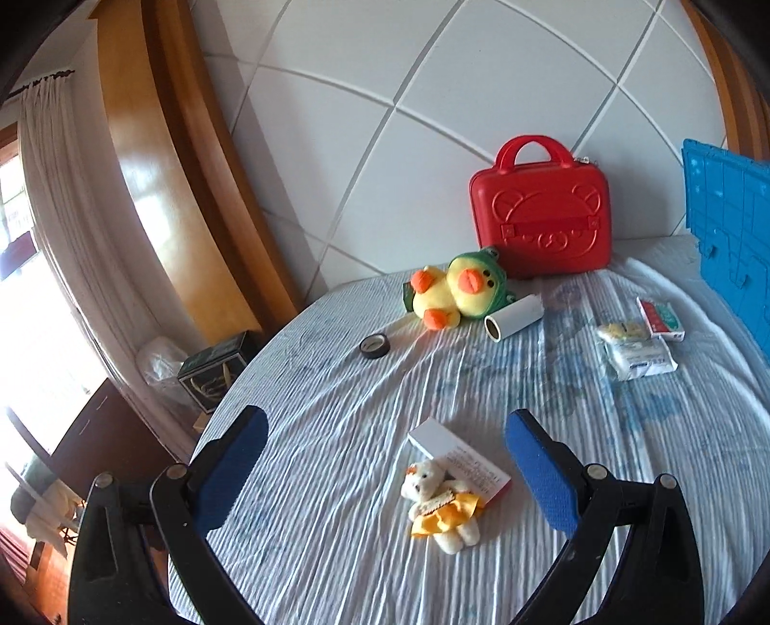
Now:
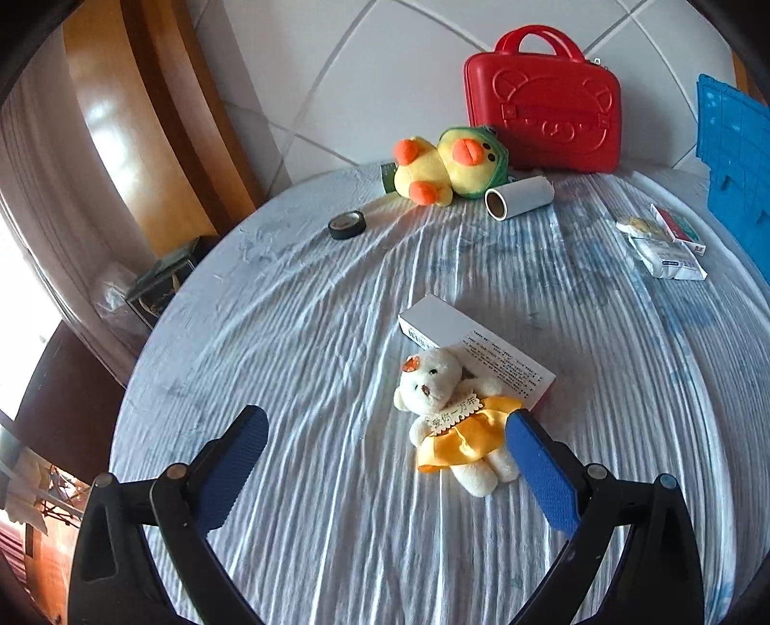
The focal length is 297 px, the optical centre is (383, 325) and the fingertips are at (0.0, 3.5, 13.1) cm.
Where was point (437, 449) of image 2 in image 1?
[423, 523]
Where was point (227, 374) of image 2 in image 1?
[282, 463]
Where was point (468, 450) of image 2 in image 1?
[443, 525]
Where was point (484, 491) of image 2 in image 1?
[454, 550]
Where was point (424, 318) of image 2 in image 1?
[425, 436]
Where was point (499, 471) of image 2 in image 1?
[463, 538]
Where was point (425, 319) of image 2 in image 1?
[425, 437]
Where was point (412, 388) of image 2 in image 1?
[411, 485]
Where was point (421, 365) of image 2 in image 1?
[417, 471]
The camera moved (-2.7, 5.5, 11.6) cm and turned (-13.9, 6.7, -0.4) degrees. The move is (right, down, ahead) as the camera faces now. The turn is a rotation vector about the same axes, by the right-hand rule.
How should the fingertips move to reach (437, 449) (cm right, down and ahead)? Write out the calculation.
In image 1: (423, 523)
Lens distortion: too large to triangulate
Estimated depth ≈ 17.4 cm
Right of the camera ≈ 3.4 cm
Down from the camera ≈ 7.8 cm
From the fingertips = (right, down, depth) - fingertips = (3.4, 7.8, 17.4) - (0.0, 3.5, 13.1) = (3.4, 4.3, 4.3) cm
Between the fingers? no
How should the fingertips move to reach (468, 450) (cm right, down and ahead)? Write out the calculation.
In image 1: (443, 525)
Lens distortion: too large to triangulate
Estimated depth ≈ 16.6 cm
Right of the camera ≈ 5.2 cm
Down from the camera ≈ 7.7 cm
From the fingertips = (right, down, depth) - fingertips = (5.2, 7.7, 16.6) - (0.0, 3.5, 13.1) = (5.2, 4.2, 3.5) cm
Between the fingers? no
